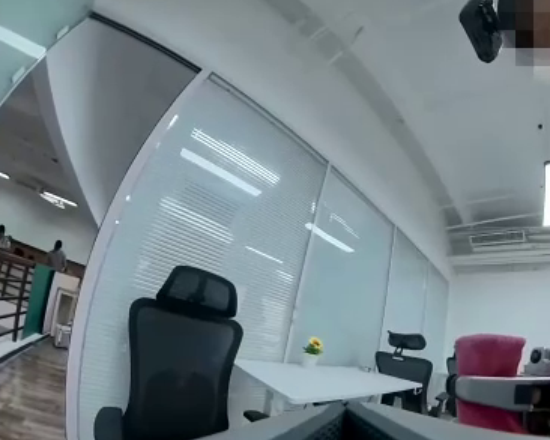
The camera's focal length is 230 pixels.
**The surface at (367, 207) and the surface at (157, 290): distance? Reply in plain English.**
The estimated distance from the surface at (157, 290) to the surface at (367, 207) is 1809 mm.

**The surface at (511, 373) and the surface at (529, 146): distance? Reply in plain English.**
The estimated distance from the surface at (529, 146) to the surface at (511, 373) is 3280 mm.

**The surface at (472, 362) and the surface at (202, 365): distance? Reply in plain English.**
The estimated distance from the surface at (202, 365) to the surface at (472, 362) is 1062 mm.

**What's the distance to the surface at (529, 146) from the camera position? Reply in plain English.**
Seen from the camera, the surface at (529, 146) lies at a depth of 1684 mm.

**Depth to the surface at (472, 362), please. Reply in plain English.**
The camera sees the surface at (472, 362) at a depth of 148 mm.

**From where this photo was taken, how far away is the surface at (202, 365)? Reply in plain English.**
The camera sees the surface at (202, 365) at a depth of 901 mm.

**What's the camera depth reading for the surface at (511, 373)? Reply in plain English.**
The surface at (511, 373) appears at a camera distance of 116 mm.

